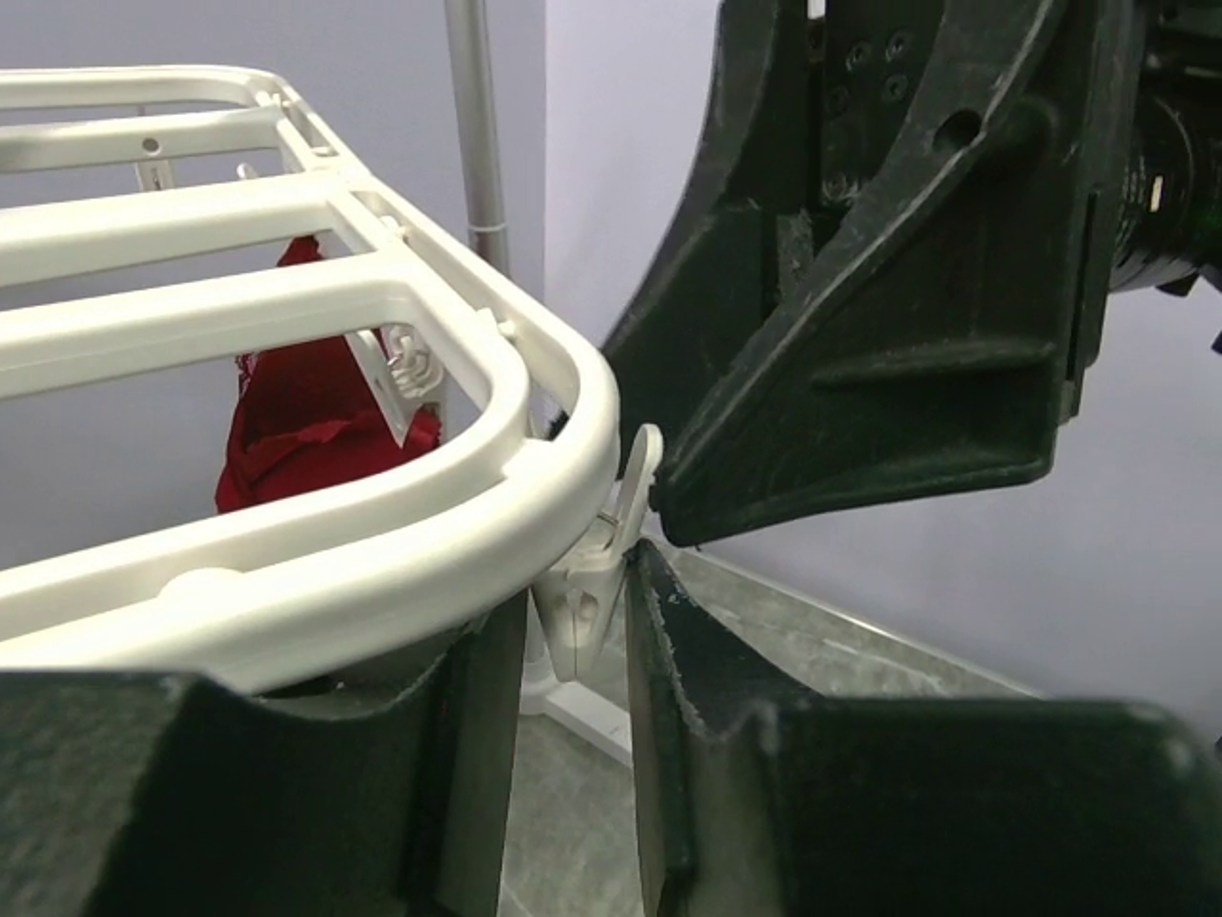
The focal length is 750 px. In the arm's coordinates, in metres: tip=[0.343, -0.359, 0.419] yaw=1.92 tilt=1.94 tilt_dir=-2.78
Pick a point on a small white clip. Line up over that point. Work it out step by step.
Small white clip: at (581, 593)
Going straight down, the gripper lands at: (578, 552)
Offset right in the picture: about 0.001 m
Offset up in the picture: about -0.015 m
Picture right, in the arm's axes = (cos(yaw), sin(yaw)) = (cos(1.92), sin(1.92)) = (-0.342, 0.940)
Picture up, in the arm's axes = (-sin(yaw), cos(yaw)) = (-0.940, -0.342)
Move = offset right * picture right + offset up * picture up = 0.001 * (-0.342, 0.940) + (-0.015) * (-0.940, -0.342) = (0.014, 0.006) m
Target = tip + move = (0.343, -0.359) + (0.014, 0.006) = (0.357, -0.353) m
Distance to move = sqrt(0.014^2 + 0.006^2) = 0.015 m
Lined up before moving (within 0.02 m)? 0.015 < 0.02, so yes
